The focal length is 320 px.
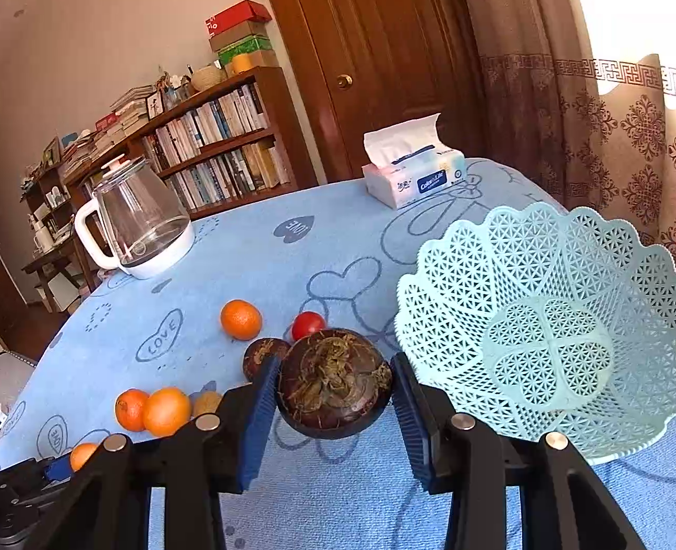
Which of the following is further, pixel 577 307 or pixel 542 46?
pixel 542 46

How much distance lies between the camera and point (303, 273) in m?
0.35

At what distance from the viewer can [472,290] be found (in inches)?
9.37

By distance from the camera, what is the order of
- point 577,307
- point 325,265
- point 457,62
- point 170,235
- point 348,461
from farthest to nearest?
point 457,62
point 170,235
point 325,265
point 577,307
point 348,461

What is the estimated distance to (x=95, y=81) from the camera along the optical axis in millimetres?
1224

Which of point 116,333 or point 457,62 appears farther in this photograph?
point 457,62

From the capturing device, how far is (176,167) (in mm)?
1373

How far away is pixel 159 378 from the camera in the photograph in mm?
273

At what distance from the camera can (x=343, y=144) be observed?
136.9 cm

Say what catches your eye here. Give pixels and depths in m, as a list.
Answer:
- pale blue lattice basket (550, 336): 0.192 m

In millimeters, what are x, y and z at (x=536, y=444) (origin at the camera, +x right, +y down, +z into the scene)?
(55, 46, 66)

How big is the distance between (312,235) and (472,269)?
0.23 m

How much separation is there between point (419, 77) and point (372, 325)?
1.27 meters

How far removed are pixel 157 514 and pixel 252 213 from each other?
1.597 feet

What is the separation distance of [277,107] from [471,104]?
0.81 metres

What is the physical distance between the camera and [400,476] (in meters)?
0.15

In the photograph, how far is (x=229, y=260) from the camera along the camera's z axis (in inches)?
16.82

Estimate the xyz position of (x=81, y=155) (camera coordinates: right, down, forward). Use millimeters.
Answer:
(-1533, -729, 1362)
